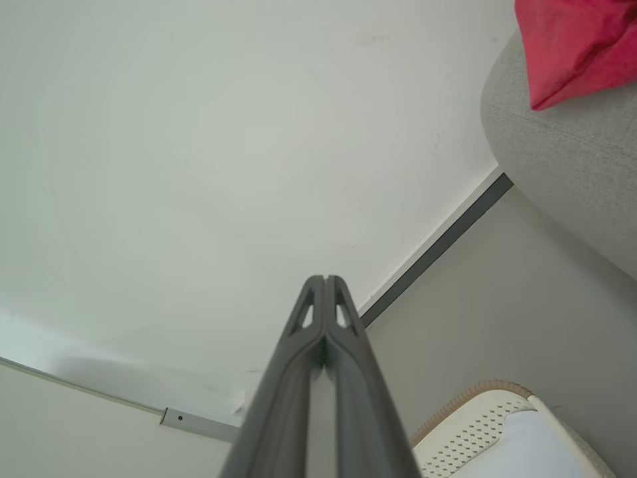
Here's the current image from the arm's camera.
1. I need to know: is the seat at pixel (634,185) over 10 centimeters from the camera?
yes
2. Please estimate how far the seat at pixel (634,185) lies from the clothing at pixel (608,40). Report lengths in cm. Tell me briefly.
About 9.2 centimeters, straight-line.
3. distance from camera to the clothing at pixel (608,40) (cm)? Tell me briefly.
19.3 centimeters.
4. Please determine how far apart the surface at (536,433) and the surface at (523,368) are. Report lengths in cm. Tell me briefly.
Around 13.4 centimeters, point to point.
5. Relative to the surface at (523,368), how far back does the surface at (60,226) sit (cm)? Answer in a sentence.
The surface at (60,226) sits 24.5 centimeters further back.
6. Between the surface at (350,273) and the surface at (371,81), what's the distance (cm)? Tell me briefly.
About 43.2 centimeters apart.
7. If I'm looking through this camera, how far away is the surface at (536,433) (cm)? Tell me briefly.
Approximately 38.2 centimeters.
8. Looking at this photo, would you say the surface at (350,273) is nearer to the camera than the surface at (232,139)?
no
